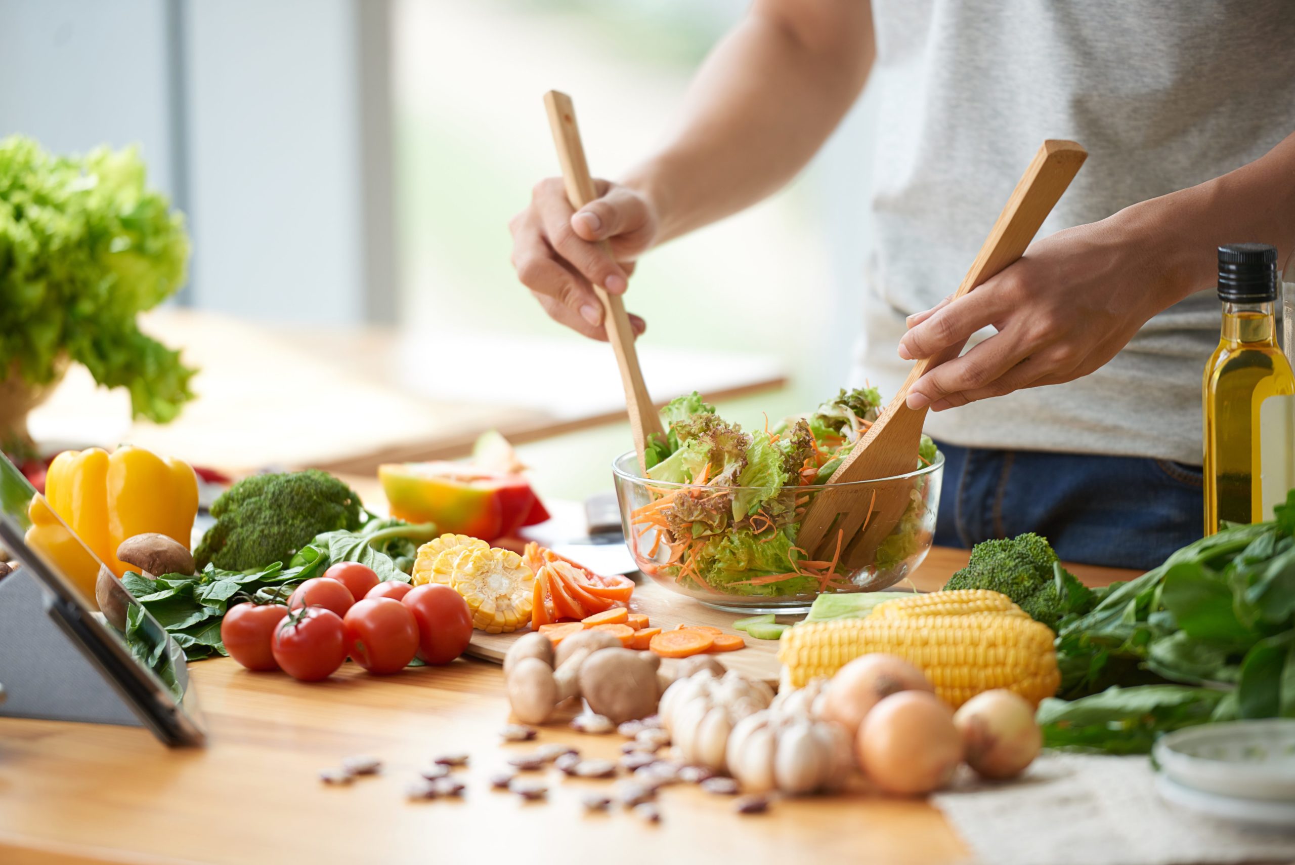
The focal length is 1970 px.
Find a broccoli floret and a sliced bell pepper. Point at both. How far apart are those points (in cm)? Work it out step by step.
Broccoli floret: pixel (276, 518), depth: about 127.7 cm
Sliced bell pepper: pixel (459, 497), depth: about 138.5 cm
Offset across the image: about 10.9 cm
Depth offset = 138.5 - 127.7 = 10.8 cm
Total distance = sqrt(offset across the image^2 + depth offset^2) = sqrt(10.9^2 + 10.8^2) = 15.3 cm
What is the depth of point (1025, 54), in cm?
139.4
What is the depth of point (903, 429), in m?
1.181
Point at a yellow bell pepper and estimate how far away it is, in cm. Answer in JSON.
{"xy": [122, 497], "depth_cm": 127.4}
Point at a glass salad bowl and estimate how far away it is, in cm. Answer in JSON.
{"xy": [762, 539], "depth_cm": 117.2}
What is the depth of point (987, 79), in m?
1.424
